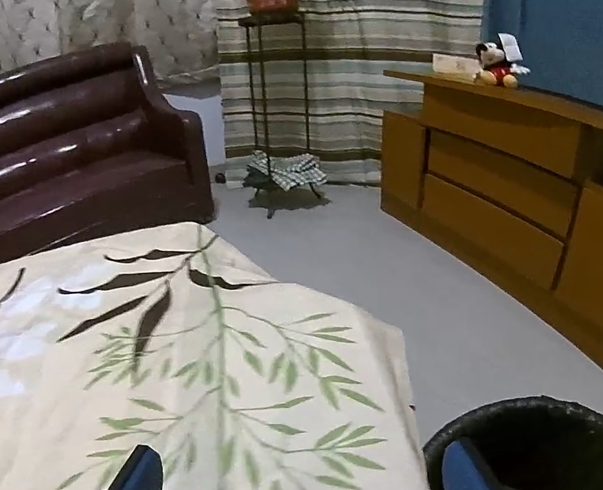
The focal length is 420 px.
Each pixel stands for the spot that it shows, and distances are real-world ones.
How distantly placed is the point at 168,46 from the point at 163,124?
0.620m

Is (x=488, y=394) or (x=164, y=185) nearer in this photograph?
(x=488, y=394)

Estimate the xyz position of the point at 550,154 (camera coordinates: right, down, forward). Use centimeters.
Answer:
(70.4, -29.9, 104.9)

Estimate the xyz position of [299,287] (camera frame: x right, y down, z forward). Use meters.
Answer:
(-0.002, 0.034, 0.332)

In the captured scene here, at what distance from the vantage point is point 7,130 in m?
1.713

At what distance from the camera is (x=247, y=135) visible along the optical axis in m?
2.314

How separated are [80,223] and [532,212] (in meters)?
1.661

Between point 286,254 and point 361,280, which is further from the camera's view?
point 286,254

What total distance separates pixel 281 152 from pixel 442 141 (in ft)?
3.133

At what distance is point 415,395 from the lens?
38.96 inches

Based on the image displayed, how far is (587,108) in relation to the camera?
1.142 metres

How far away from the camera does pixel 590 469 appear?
11.67 inches

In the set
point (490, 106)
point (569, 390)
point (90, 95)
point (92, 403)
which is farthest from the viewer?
point (90, 95)

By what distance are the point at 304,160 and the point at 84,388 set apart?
1922mm

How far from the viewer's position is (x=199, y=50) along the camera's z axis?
221.8 cm

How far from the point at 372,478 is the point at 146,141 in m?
2.182

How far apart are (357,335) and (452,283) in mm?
1281

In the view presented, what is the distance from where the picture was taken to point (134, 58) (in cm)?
206.6

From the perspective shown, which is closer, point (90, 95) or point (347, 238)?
point (347, 238)

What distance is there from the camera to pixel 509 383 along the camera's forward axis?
0.996 m

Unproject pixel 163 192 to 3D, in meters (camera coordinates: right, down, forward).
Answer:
(-0.602, -0.252, 1.797)

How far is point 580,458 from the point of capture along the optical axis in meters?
0.307

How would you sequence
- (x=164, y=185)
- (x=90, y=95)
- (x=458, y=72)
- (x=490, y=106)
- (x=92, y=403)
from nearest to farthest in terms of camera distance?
(x=92, y=403)
(x=490, y=106)
(x=458, y=72)
(x=164, y=185)
(x=90, y=95)
